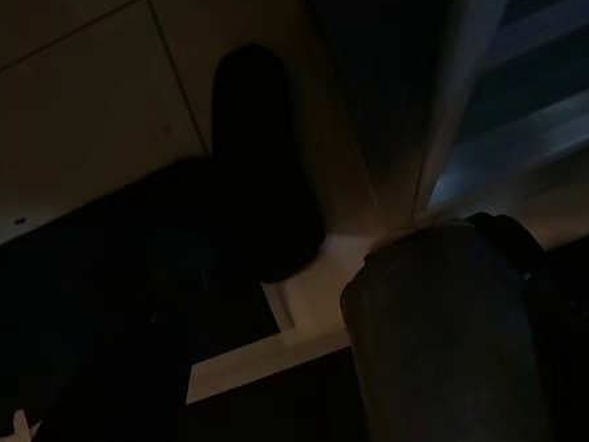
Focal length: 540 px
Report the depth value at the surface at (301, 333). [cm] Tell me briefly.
The surface at (301, 333) is at a depth of 45.2 centimetres.

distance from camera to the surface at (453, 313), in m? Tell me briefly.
Measured from the camera, the surface at (453, 313) is 0.137 metres away.

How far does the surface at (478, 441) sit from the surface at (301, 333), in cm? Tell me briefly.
The estimated distance from the surface at (478, 441) to the surface at (301, 333) is 34.6 centimetres.

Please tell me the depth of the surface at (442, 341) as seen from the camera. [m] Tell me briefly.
In this image, the depth of the surface at (442, 341) is roughly 0.136 metres.

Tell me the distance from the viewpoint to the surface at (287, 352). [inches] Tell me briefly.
The camera sees the surface at (287, 352) at a depth of 17.8 inches.

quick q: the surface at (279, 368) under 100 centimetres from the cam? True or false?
True

